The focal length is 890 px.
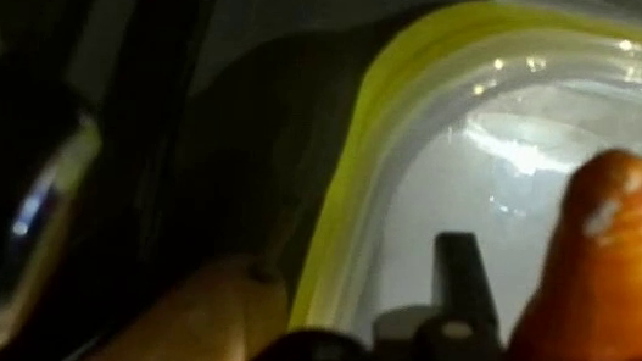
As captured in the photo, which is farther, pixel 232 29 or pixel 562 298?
pixel 232 29

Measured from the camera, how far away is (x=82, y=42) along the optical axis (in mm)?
202

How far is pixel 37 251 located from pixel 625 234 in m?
0.076

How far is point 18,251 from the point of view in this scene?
0.312ft

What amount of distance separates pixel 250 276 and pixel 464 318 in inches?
2.95

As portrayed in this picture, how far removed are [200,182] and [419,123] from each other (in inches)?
2.76

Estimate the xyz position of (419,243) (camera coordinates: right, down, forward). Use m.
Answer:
(0.026, 0.017, 0.234)

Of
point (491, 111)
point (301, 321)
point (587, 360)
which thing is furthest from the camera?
point (491, 111)

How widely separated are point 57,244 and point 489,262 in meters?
0.150

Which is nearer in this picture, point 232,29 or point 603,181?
point 603,181

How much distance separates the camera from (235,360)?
0.613 feet

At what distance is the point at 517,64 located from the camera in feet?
0.561

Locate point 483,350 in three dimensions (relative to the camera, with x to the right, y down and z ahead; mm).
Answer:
(21, 22, 116)

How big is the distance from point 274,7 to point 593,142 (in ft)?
0.284

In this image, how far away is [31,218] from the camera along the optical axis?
95 millimetres

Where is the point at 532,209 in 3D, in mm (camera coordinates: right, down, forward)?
(56, 8, 231)

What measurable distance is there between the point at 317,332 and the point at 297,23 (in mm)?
102

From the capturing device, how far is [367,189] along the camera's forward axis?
0.174 meters

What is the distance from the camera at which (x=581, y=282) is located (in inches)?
4.76

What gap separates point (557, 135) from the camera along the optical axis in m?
0.222

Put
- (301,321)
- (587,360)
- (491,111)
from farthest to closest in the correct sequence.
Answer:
(491,111), (301,321), (587,360)

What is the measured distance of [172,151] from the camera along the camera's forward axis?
0.216 metres

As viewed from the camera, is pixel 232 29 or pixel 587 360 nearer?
pixel 587 360
